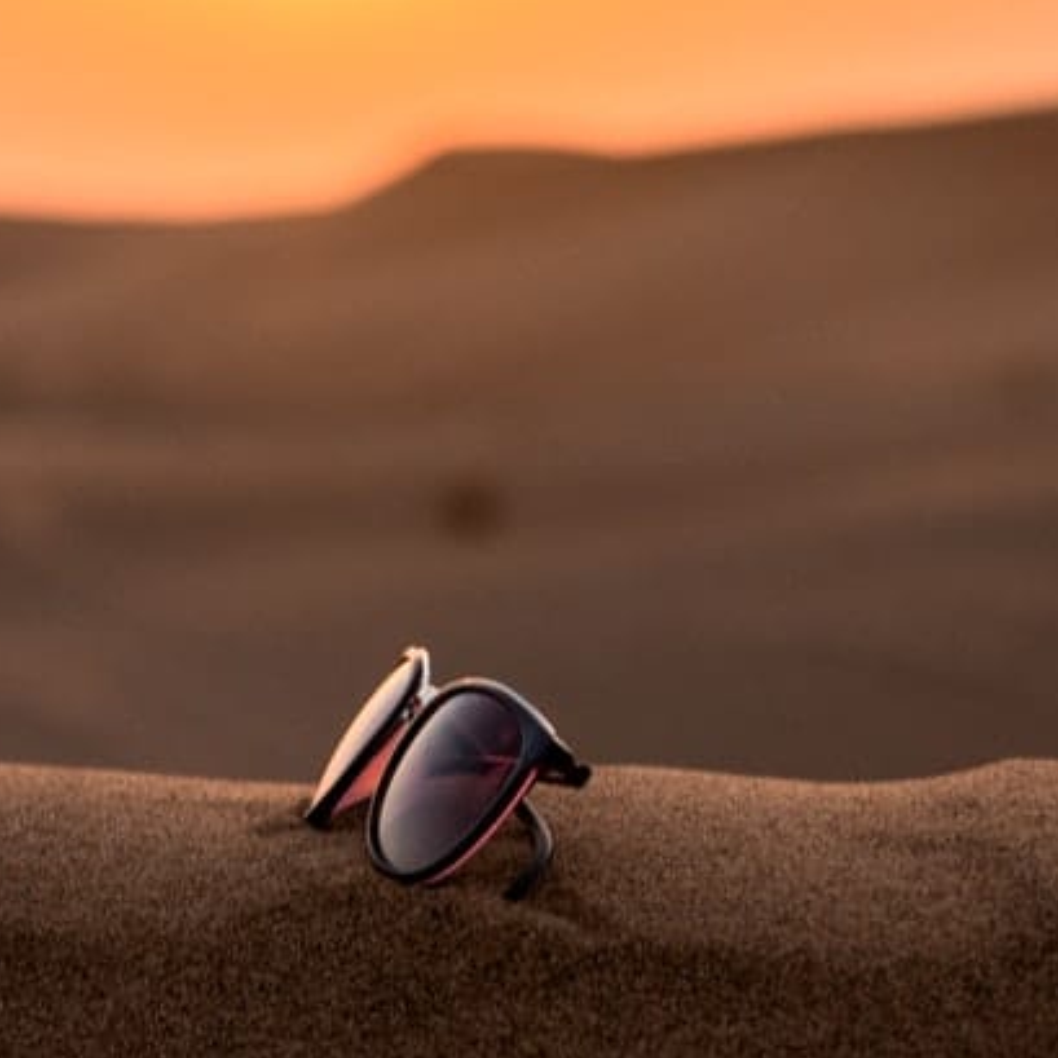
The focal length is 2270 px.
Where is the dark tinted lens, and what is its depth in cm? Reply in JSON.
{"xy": [448, 782], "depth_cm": 59.2}
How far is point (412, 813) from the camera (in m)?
0.595
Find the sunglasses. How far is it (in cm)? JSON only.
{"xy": [443, 774], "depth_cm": 59.5}
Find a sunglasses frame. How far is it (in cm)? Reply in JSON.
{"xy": [402, 733], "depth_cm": 62.1}
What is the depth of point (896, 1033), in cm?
52.2
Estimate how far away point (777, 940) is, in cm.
55.5
